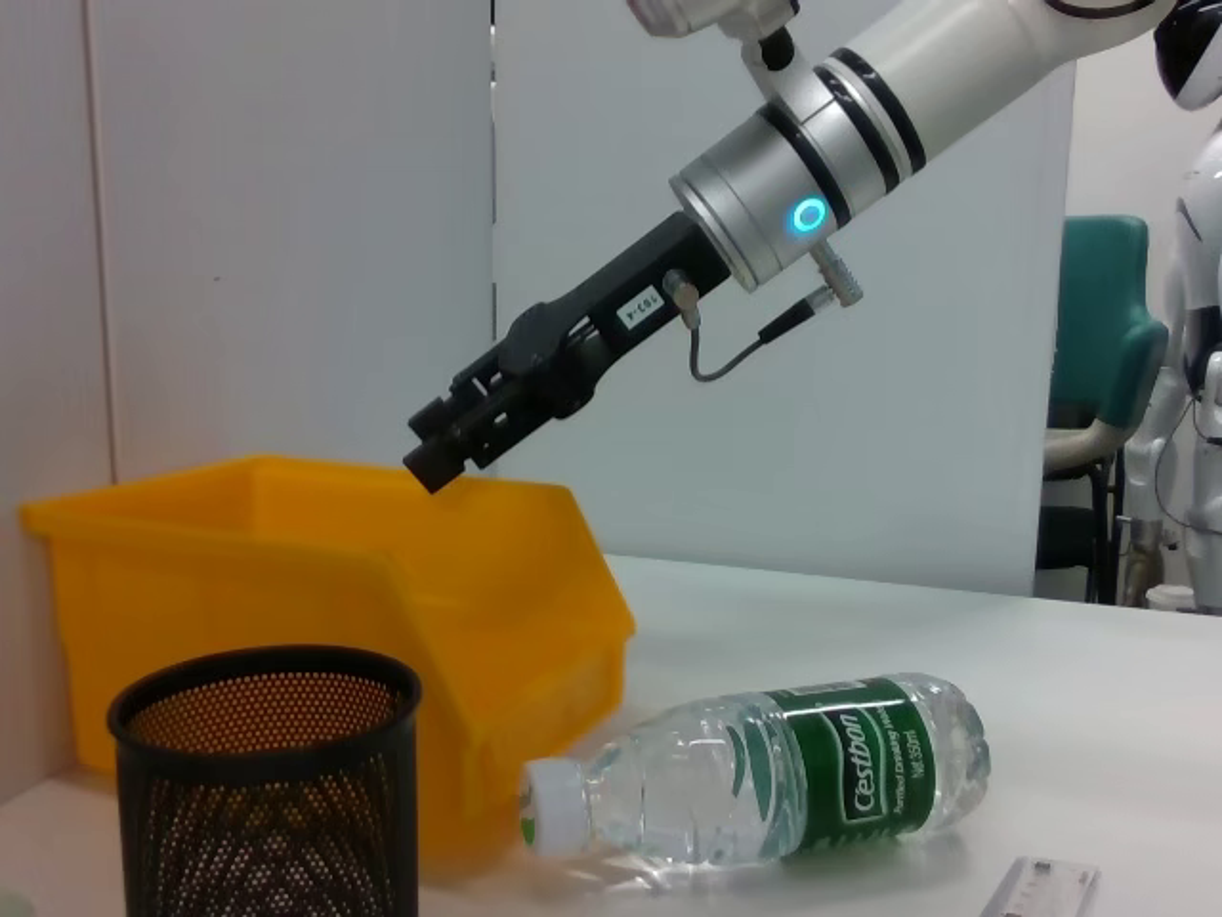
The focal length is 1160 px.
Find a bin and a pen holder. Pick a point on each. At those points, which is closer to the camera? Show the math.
Bin: pixel (382, 591), depth ≈ 39.9 cm
Pen holder: pixel (270, 801), depth ≈ 28.6 cm
Comparison: 28.6 < 39.9
Answer: pen holder
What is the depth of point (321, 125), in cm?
64.4
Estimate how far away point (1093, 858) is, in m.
0.44
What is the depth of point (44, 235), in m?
0.47
